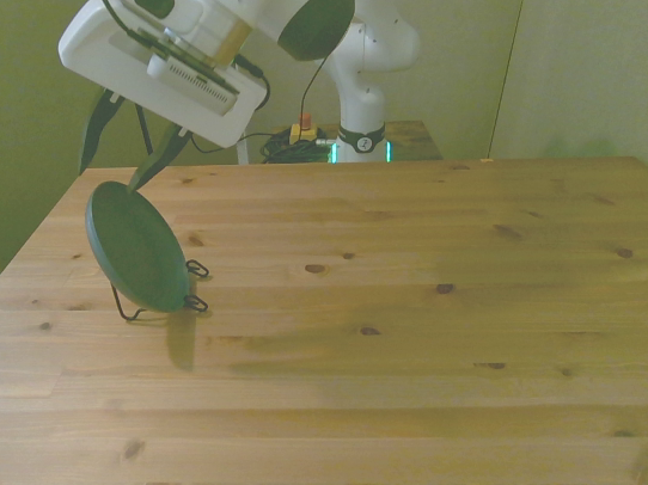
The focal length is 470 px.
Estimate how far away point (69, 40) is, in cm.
40.3
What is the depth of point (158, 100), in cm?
46.3
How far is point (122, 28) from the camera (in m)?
0.42
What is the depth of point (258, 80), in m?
0.51
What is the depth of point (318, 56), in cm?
53.2
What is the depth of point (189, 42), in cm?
43.5
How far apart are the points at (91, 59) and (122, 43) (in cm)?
3.1
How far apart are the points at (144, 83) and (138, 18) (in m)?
0.06
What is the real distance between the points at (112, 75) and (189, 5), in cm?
9.7
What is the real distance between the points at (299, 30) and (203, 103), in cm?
13.1
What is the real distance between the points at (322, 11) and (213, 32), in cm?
13.1
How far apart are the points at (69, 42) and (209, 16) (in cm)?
12.2
